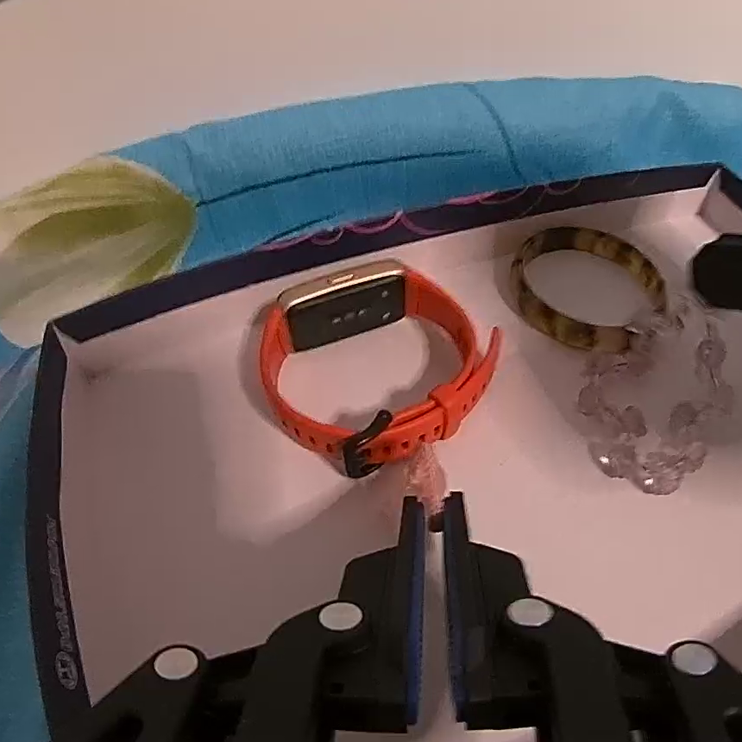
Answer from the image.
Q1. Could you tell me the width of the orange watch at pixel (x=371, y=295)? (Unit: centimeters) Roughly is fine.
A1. 7 centimeters

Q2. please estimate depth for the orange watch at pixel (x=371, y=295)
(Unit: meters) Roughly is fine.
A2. 0.17 meters

